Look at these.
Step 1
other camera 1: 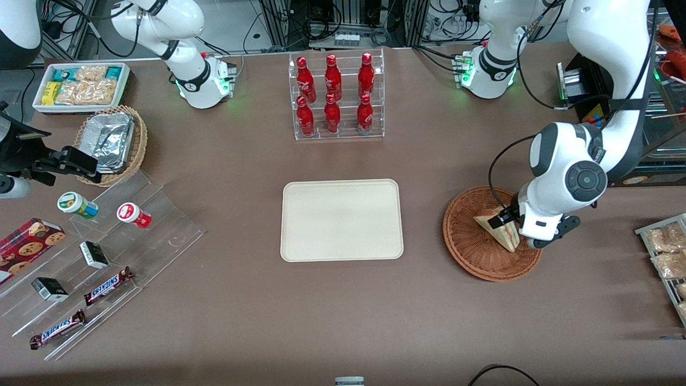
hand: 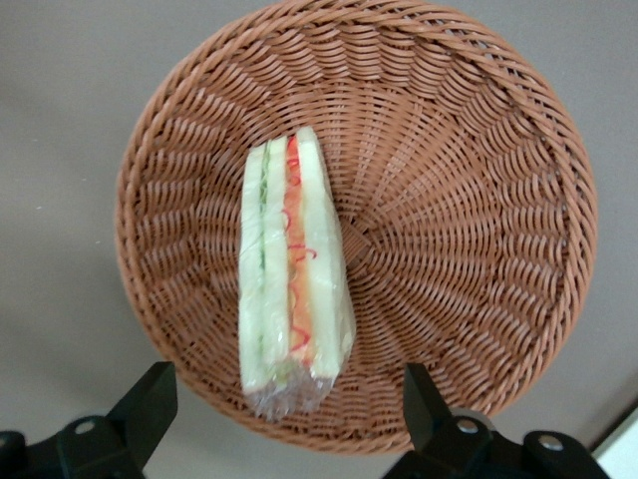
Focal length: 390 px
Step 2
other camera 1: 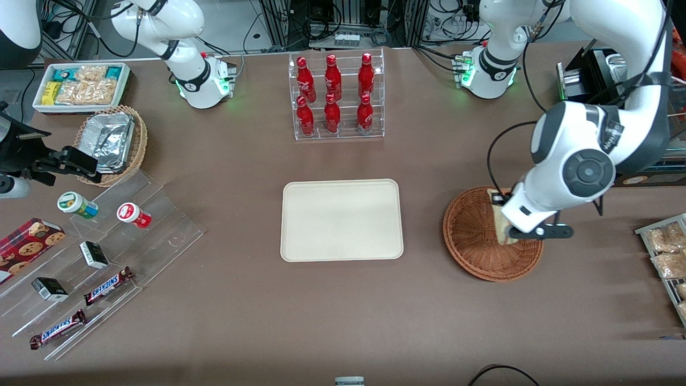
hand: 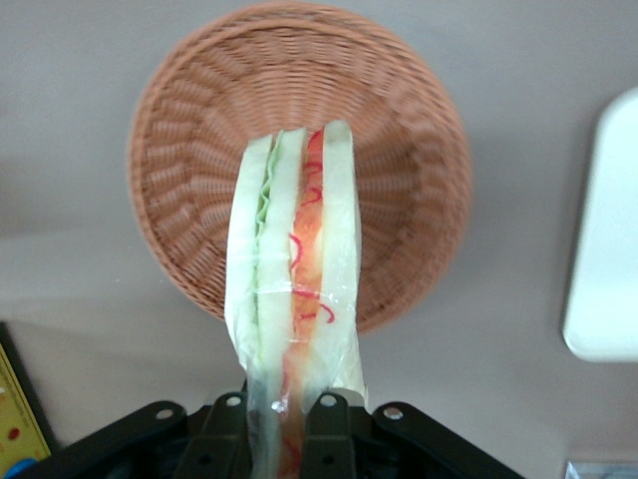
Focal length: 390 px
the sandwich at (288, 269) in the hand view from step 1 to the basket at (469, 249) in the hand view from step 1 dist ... 14 centimetres
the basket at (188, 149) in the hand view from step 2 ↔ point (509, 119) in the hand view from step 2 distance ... 29 centimetres
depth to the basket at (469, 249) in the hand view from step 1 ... 27 centimetres
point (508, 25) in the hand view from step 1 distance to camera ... 24 centimetres
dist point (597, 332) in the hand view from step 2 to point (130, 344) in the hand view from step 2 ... 53 centimetres
